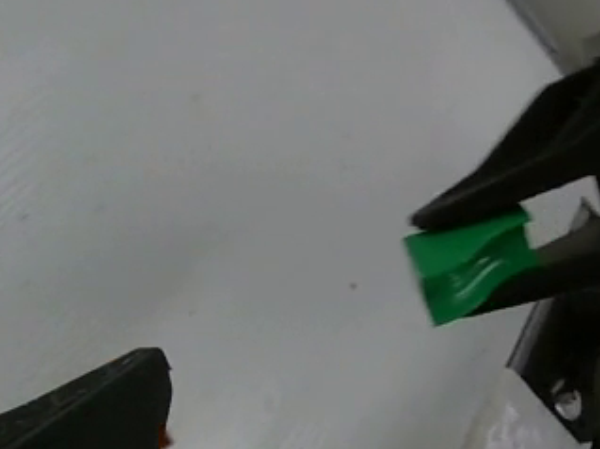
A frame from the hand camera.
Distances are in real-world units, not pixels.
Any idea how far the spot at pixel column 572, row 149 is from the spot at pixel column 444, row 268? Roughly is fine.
42 mm

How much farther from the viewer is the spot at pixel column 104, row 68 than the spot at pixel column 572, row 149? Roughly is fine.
224 mm

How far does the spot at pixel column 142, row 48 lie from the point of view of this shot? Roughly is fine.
415 mm

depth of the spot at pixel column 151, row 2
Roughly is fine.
430 mm

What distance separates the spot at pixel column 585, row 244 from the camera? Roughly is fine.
186 mm

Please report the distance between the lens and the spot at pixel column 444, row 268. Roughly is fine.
173 mm

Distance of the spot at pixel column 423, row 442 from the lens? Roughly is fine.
410 mm

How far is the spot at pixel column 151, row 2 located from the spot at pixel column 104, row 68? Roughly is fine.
58 mm

